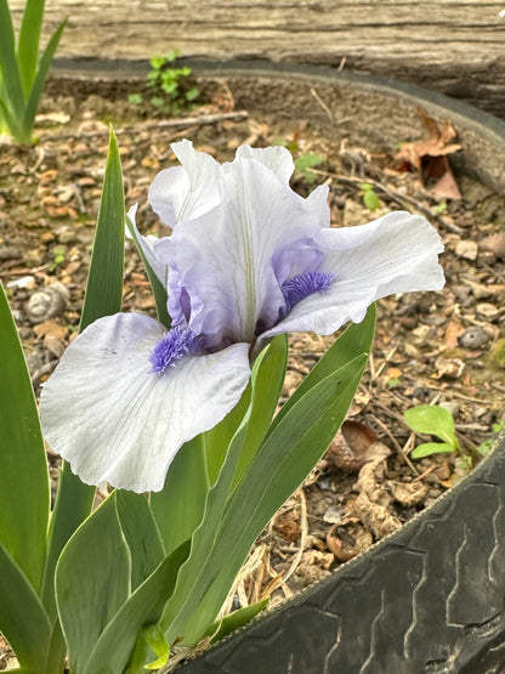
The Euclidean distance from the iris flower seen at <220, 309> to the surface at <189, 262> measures 15 mm.
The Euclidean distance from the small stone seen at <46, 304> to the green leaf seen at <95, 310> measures 271 mm.
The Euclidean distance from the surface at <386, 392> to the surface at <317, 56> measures 290 mm.
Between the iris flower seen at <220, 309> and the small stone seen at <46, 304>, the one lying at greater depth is the small stone.
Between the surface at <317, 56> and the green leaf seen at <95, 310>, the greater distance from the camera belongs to the surface at <317, 56>.
